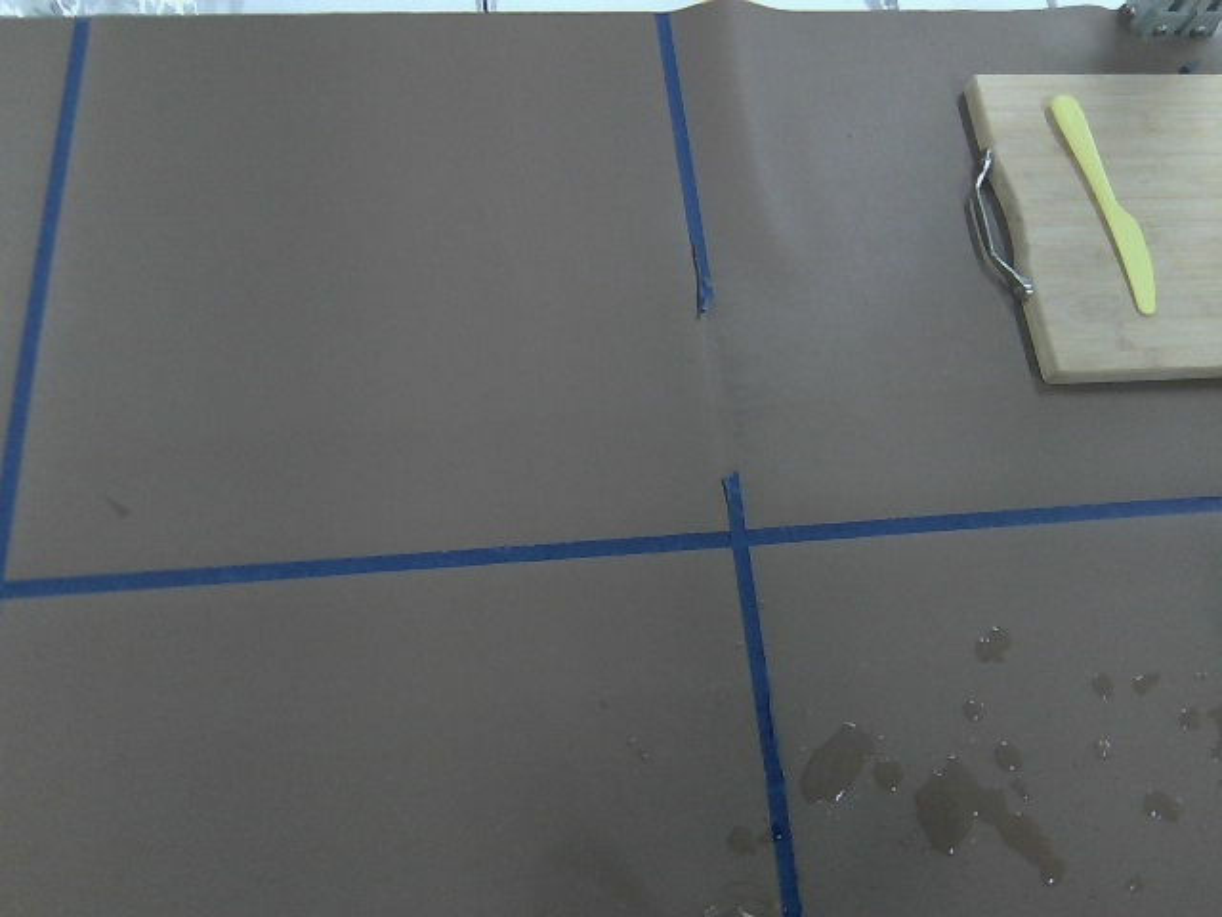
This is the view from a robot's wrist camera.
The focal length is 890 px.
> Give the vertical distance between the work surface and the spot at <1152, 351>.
About 1.6 centimeters
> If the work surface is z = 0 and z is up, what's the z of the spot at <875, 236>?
About 0.0 centimeters
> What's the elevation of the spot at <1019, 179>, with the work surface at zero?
About 1.7 centimeters
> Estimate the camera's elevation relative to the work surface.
About 48.7 centimeters
